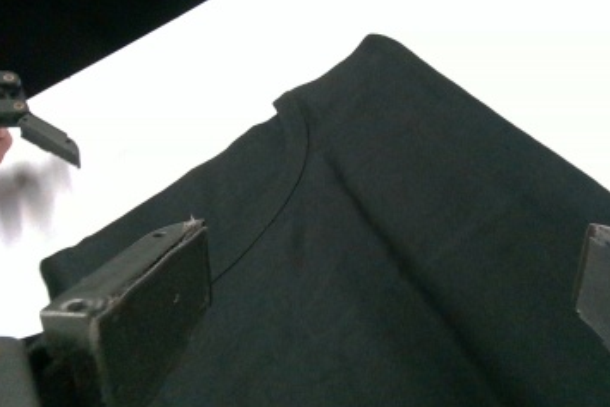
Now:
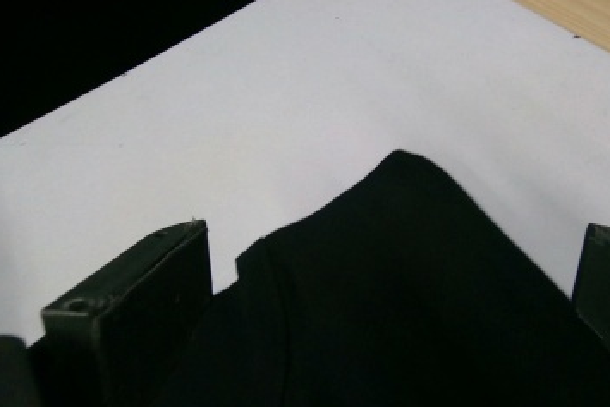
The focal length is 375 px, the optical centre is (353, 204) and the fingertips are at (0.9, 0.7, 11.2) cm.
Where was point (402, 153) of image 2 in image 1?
[377, 37]
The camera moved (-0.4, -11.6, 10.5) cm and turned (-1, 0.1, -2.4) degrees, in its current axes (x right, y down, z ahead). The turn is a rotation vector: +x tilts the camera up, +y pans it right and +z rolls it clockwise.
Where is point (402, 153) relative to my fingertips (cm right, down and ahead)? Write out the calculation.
Same point in image 1: (377, 37)
Lens distortion: small
Without the rotation = (377, 37) rotated by (1, -0.1, 2.4) degrees = (384, 30)
Disparity in y = 30 - 153 = -123 px
Pixels from centre = 30 - 204 = -174 px
Depth = (focal length * move down - pixels from centre * move ahead) / disparity = (375 * (-11.6) - (-174) * 10.5) / (-123) = (-4350 - (-1827)) / (-123) = -2523 / (-123) = 20.5 cm
Right of the camera = (x - centre x) * depth / focal length = (402 - 353) * 20.5 / 375 = 2.7 cm
Down from the camera = (y - centre y) * depth / focal length = (153 - 204) * 20.5 / 375 = -2.8 cm
From the fingertips = (right, down, depth) - fingertips = (2.7, -2.8, 20.5) - (0.9, 0.7, 11.2) = (1.8, -3.5, 9.3) cm
Would closing now pinch that exact spot? no
